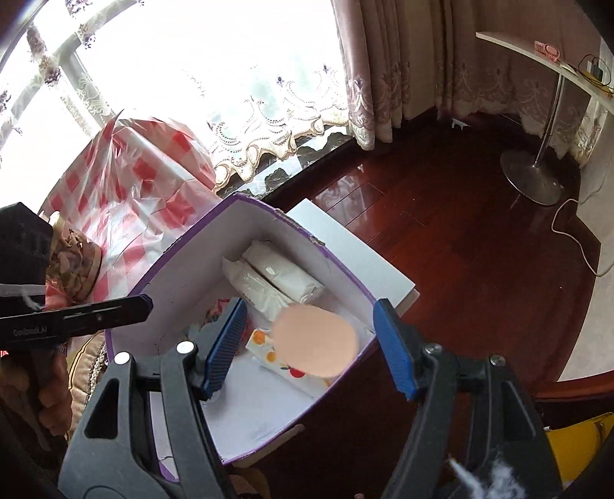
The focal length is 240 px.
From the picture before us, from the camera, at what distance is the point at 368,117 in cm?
90.1

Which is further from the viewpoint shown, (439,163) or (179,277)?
(439,163)

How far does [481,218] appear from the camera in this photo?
0.82 metres

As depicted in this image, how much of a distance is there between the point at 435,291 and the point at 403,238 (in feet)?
0.80

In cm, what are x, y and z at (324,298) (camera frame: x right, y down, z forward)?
(1.7, 7.6, 29.3)

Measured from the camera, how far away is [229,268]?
0.33 metres

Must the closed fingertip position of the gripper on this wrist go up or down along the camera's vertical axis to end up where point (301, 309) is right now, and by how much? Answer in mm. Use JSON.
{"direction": "down", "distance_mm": 46}

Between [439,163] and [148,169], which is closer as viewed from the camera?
[148,169]

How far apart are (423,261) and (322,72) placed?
92.1 cm

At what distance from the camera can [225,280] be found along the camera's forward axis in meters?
0.36

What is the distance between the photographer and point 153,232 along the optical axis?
308mm

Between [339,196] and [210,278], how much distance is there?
2.676ft

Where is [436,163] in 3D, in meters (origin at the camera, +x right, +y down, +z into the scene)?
(0.634, -0.377, 1.027)

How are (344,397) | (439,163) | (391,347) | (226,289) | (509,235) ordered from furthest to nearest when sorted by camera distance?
(439,163)
(509,235)
(344,397)
(226,289)
(391,347)

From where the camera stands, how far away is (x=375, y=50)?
0.66 m

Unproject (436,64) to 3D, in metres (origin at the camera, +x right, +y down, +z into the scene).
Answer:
(0.688, -0.955, 0.895)

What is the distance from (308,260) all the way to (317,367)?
0.12 m

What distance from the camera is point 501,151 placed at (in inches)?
37.37

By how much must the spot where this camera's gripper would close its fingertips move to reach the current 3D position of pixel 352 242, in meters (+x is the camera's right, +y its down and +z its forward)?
(0.052, -0.032, 0.173)

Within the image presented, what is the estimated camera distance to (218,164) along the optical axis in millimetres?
922

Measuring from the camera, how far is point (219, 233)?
31.0 cm

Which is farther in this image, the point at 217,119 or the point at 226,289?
the point at 217,119

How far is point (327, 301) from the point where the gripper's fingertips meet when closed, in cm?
17.1

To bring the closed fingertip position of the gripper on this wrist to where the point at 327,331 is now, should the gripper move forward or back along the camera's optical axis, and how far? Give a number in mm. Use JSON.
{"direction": "forward", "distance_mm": 117}

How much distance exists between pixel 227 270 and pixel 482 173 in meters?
1.21

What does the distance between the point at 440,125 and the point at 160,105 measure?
1471 mm

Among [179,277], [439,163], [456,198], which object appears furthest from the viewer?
[439,163]
